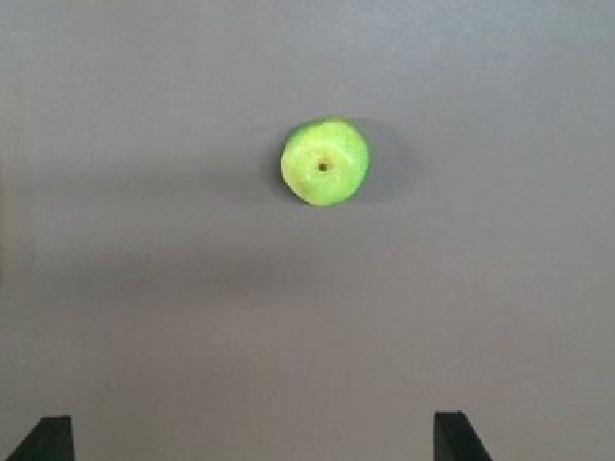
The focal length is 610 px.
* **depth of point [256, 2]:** 55.3 centimetres
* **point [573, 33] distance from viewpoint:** 54.7 centimetres
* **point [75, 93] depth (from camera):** 58.3 centimetres
